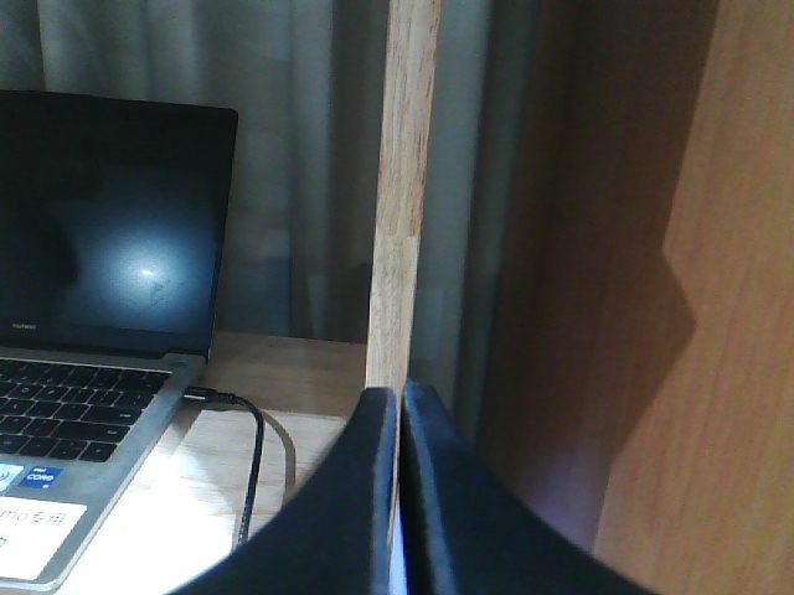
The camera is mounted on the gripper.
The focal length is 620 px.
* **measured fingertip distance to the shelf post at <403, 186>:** 13 cm.
